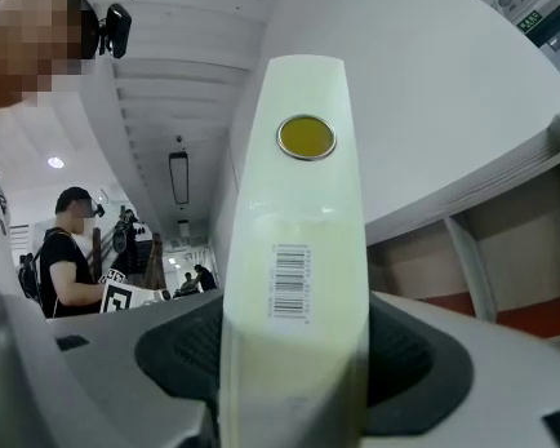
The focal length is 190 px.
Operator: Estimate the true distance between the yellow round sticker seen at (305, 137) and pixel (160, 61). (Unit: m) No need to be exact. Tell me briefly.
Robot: Between the yellow round sticker seen at (305, 137) and pixel (160, 61), the distance is 1.92 m.
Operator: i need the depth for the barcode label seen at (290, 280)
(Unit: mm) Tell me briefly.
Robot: The barcode label seen at (290, 280) is at a depth of 82 mm.
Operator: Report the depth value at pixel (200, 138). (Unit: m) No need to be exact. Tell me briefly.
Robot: Pixel (200, 138) has a depth from the camera of 2.18 m.
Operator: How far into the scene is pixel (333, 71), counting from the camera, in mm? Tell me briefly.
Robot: Pixel (333, 71) appears at a camera distance of 103 mm.
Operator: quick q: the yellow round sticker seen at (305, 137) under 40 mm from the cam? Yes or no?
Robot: no
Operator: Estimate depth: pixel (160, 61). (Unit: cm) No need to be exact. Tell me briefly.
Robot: The depth of pixel (160, 61) is 115 cm.
